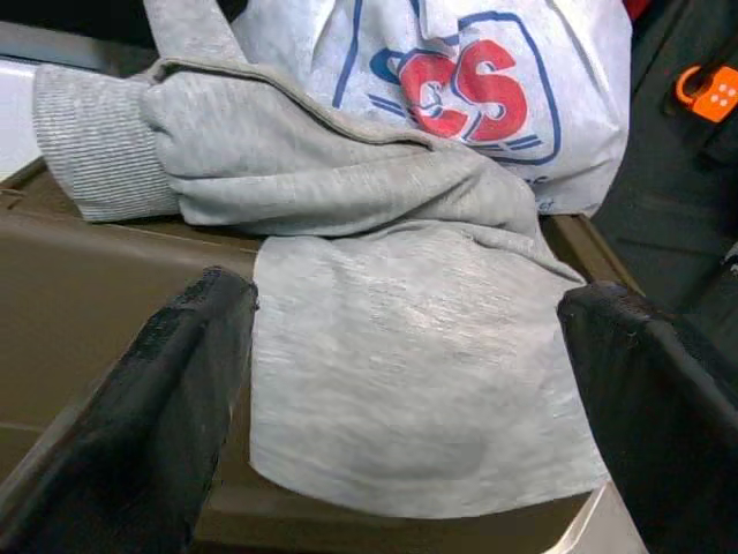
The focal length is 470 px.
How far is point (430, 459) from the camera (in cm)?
22.1
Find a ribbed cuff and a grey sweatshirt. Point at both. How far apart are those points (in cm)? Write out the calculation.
Ribbed cuff: pixel (98, 143), depth ≈ 20.3 cm
Grey sweatshirt: pixel (381, 347), depth ≈ 22.2 cm
Gap across the image ≈ 15.6 cm
Depth gap = 22.2 − 20.3 = 1.9 cm
Total distance = √(gap across the image² + depth gap²) = √(15.6² + 1.9²) = 15.7 cm
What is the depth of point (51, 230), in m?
0.220
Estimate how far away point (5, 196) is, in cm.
23.1
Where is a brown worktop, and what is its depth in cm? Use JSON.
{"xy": [105, 290], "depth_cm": 22.8}
